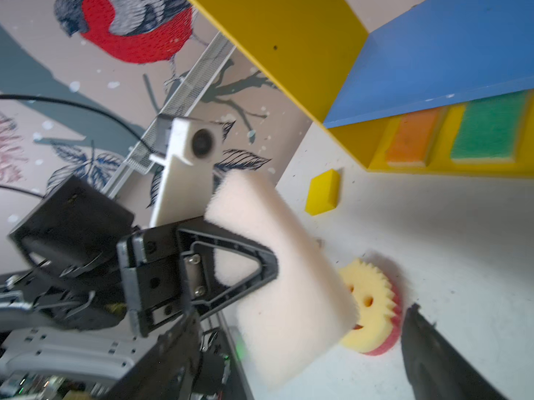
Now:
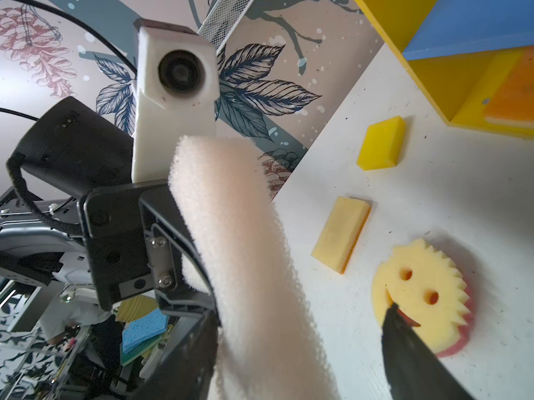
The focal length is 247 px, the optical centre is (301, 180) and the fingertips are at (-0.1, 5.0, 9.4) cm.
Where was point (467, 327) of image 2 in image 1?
[397, 317]
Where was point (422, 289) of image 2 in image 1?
[361, 297]
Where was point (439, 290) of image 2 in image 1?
[373, 293]
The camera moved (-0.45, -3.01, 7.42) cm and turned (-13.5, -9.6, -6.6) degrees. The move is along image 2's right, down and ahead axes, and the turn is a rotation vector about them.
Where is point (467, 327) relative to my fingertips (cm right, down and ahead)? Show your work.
Same point in image 1: (397, 317)
Lens distortion: small
Without the rotation = (397, 317) rotated by (13.5, 9.6, 6.6) degrees = (422, 267)
Parallax in y = 267 - 327 = -60 px
Pixels from centre = 267 - 180 = 87 px
Depth = (focal length · move down - pixels from centre · move ahead) / parallax = (247 · (-3.01) - 87 · 7.42) / (-60) = (-743.47 - 645.54) / (-60) = -1389.01 / (-60) = 23.2 cm
Right of the camera ≈ 15.6 cm
Down from the camera ≈ 13.0 cm
Offset = (right, down, depth) - fingertips = (15.6, 13.0, 23.2) - (-0.1, 5.0, 9.4) = (15.7, 8.0, 13.8) cm
Between the fingers? no
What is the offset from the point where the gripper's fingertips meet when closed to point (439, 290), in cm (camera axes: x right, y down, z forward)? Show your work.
Same point in image 1: (373, 293)
Lens distortion: small
Without the rotation = (373, 293) rotated by (13.5, 9.6, 6.6) degrees = (402, 242)
Parallax in y = 242 - 290 = -48 px
Pixels from centre = 242 - 180 = 62 px
Depth = (focal length · move down - pixels from centre · move ahead) / parallax = (247 · (-3.01) - 62 · 7.42) / (-48) = (-743.47 - 460.04) / (-48) = -1203.51 / (-48) = 25.1 cm
Right of the camera ≈ 14.1 cm
Down from the camera ≈ 10.5 cm
Offset = (right, down, depth) - fingertips = (14.1, 10.5, 25.1) - (-0.1, 5.0, 9.4) = (14.2, 5.5, 15.7) cm
Between the fingers? no
